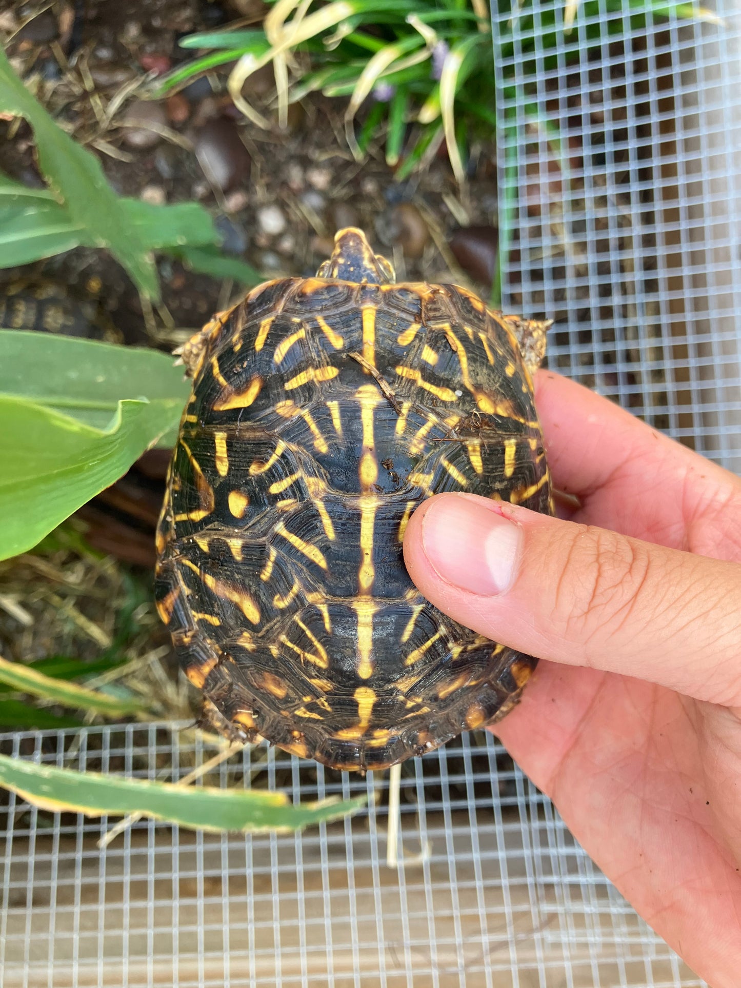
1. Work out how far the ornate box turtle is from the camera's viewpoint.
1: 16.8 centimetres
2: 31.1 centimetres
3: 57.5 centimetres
1
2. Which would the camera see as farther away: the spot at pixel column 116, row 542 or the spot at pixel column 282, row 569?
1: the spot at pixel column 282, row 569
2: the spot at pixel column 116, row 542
2
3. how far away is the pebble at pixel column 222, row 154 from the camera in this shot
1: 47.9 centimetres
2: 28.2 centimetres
2
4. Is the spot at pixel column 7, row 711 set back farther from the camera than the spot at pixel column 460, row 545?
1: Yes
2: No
1
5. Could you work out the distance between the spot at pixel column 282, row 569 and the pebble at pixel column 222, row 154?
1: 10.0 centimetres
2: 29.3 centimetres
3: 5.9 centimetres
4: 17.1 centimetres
4
